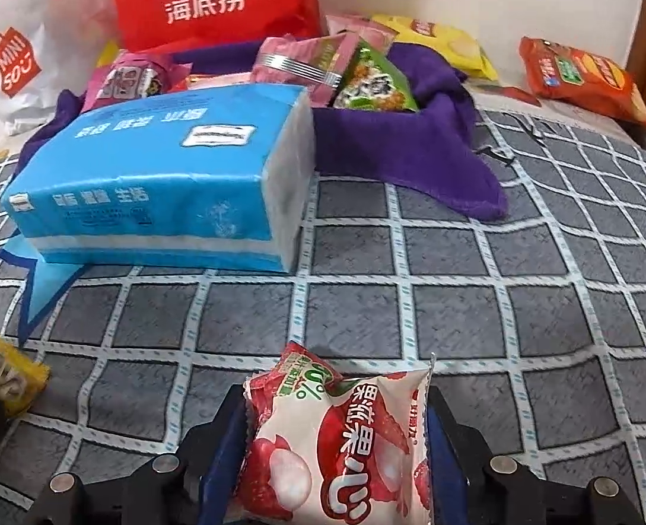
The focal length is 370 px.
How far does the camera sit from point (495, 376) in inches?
4.78

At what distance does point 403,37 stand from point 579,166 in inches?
9.11

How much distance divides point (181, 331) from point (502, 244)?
15.3 cm

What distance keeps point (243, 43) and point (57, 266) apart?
300 mm

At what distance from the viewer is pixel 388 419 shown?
9.3 cm

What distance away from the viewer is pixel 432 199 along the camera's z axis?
0.192 metres

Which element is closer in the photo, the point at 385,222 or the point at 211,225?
the point at 211,225

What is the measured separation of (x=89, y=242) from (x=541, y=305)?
214 millimetres

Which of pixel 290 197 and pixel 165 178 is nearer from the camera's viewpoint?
pixel 165 178

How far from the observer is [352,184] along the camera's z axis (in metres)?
0.204

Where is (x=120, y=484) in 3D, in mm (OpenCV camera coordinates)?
(-48, 50, 64)

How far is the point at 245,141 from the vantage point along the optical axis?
130mm

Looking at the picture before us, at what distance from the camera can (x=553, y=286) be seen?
14.5cm

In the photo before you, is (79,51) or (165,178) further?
(79,51)

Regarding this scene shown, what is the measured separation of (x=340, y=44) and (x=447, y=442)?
22.8 centimetres

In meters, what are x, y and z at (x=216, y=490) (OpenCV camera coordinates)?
(-0.025, 0.051, 0.069)

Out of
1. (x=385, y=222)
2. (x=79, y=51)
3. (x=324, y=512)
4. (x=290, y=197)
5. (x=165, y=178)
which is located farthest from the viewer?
(x=79, y=51)

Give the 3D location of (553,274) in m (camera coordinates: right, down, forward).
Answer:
(0.109, 0.003, 0.149)

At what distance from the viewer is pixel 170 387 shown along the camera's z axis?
12.3cm

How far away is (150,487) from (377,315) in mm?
104

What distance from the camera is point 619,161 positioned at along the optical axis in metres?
0.234

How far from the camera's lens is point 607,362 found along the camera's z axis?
0.381ft

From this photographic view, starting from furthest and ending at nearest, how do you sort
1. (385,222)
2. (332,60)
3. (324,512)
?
(332,60)
(385,222)
(324,512)
